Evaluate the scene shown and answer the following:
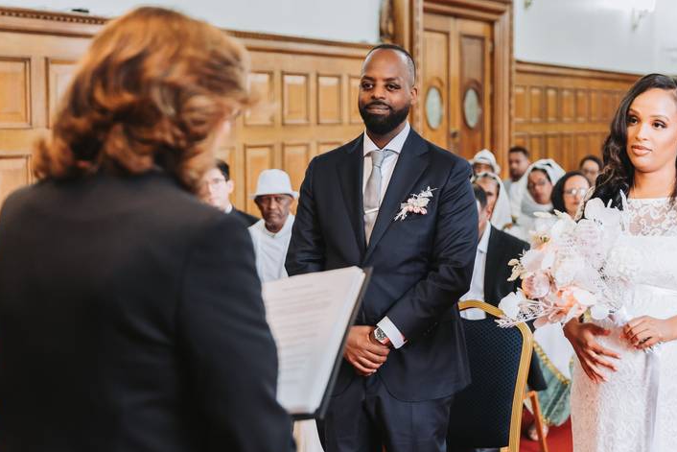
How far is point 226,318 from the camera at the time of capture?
1437 millimetres

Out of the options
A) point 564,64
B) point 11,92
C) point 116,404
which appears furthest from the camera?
point 564,64

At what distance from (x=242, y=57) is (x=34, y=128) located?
17.4 feet

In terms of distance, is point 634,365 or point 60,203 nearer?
point 60,203

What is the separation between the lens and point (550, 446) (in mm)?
5648

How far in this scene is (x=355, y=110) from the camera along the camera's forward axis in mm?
9570

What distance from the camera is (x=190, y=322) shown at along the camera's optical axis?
1.42 metres

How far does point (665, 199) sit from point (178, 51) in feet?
6.02

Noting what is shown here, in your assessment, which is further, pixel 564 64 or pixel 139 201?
pixel 564 64

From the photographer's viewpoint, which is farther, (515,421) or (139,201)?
(515,421)

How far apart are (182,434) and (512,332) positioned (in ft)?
6.78

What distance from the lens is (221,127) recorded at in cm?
151

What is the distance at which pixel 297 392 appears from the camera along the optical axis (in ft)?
5.42

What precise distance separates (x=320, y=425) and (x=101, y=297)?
1772mm

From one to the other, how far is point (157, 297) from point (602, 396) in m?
1.77

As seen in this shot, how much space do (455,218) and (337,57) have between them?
6276 mm

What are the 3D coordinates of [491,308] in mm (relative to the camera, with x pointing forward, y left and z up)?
(3456, -507, -273)

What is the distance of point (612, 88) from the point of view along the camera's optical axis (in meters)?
16.0

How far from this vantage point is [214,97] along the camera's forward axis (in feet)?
4.86

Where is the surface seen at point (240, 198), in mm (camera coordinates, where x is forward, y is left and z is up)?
(8208, 769, 218)

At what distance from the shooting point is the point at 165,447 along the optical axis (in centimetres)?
147

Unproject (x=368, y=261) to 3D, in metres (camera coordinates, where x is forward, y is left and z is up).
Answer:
(3.03, -0.09, -0.10)

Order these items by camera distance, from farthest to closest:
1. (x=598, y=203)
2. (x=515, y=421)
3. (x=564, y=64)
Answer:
(x=564, y=64), (x=515, y=421), (x=598, y=203)
